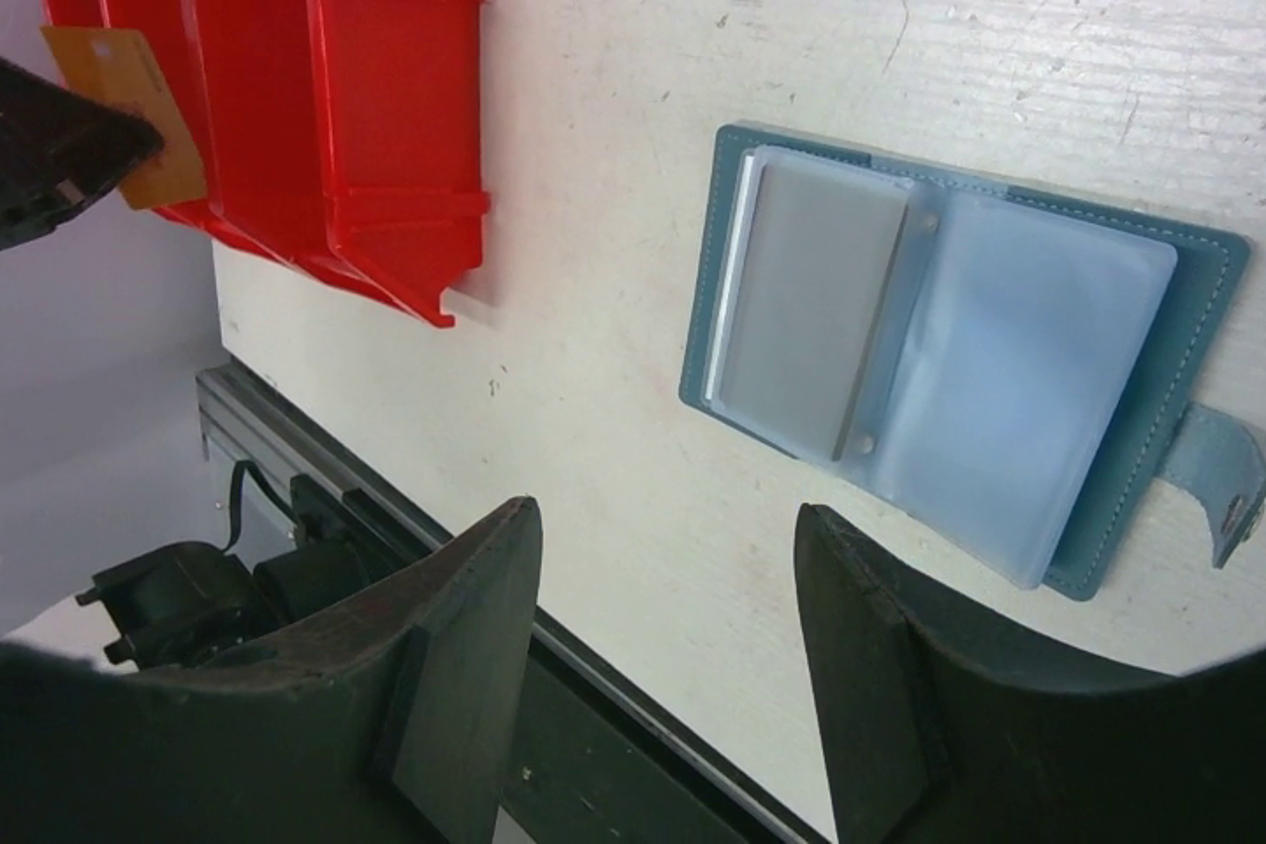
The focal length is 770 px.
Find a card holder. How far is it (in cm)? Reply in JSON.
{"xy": [946, 317], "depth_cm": 22.4}
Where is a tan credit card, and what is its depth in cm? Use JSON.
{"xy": [108, 65], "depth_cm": 34.1}
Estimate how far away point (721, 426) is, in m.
0.297
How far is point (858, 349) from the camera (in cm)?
23.8
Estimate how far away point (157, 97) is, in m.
0.357
